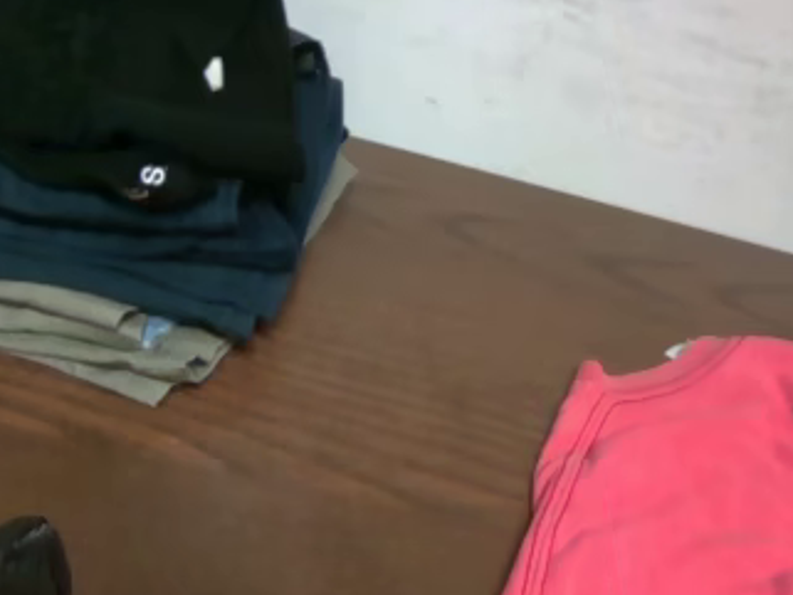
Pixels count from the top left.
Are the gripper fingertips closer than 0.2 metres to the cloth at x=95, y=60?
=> nope
